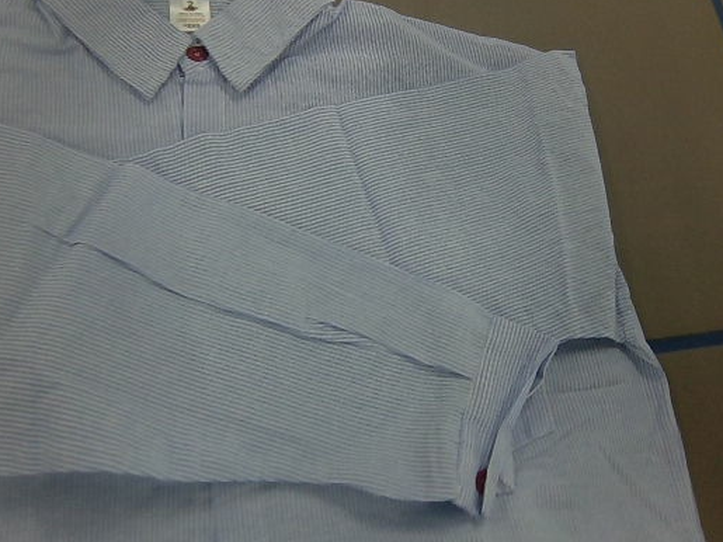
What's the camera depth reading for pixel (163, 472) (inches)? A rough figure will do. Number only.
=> 13
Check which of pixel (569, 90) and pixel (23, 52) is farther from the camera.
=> pixel (569, 90)
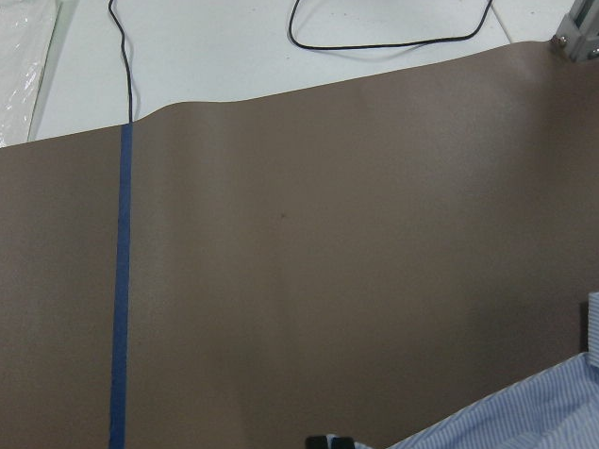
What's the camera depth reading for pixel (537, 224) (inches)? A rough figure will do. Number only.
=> 12
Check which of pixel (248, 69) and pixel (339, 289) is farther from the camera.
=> pixel (248, 69)
